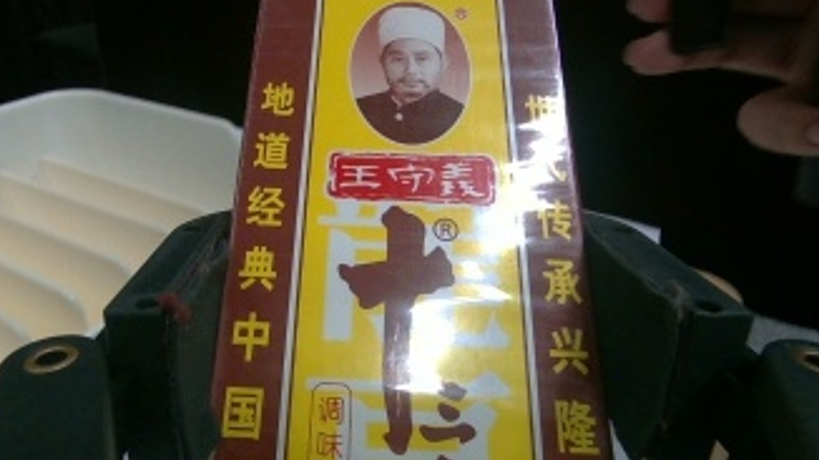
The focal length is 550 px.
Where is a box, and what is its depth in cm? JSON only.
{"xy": [410, 400], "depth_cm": 7.1}
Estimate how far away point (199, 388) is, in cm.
6.9
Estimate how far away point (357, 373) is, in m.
0.073
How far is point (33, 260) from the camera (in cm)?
24.4
